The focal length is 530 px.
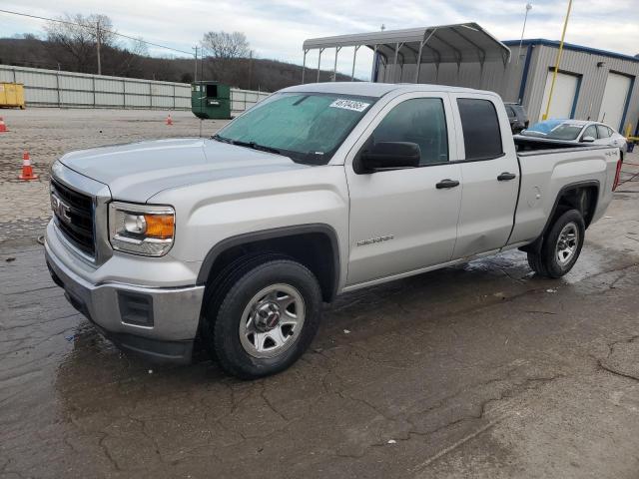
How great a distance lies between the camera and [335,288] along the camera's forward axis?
376 cm

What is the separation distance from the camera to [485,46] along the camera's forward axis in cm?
2494

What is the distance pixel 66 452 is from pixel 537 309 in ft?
13.6

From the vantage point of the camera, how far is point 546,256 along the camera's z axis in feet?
18.8

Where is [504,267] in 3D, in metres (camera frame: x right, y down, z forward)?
(2.24, 0.34, 6.39)

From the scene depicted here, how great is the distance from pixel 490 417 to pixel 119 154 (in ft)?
9.73

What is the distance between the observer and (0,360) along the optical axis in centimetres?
354

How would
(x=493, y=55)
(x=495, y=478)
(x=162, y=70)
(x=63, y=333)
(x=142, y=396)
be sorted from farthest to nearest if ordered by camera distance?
1. (x=162, y=70)
2. (x=493, y=55)
3. (x=63, y=333)
4. (x=142, y=396)
5. (x=495, y=478)

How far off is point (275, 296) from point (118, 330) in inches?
38.0

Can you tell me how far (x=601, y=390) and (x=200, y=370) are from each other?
9.05 feet

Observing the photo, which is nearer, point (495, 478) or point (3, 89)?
point (495, 478)

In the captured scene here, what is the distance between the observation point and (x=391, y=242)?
157 inches

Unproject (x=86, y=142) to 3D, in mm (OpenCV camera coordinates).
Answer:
(-6977, -2913, 15789)

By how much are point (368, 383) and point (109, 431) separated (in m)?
1.63

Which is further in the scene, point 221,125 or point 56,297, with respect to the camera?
point 221,125

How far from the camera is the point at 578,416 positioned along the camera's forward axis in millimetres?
3299

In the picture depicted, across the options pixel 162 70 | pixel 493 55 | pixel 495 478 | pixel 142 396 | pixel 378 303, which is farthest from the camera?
pixel 162 70

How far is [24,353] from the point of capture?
3.66 metres

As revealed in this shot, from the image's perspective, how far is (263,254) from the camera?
11.0 ft

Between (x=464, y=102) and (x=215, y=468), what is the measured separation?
3.49 meters

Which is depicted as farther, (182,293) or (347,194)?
(347,194)

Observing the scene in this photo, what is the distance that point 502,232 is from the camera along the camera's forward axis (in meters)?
4.93

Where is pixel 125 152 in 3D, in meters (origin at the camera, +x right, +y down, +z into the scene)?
(-1.35, -0.61, 3.67)
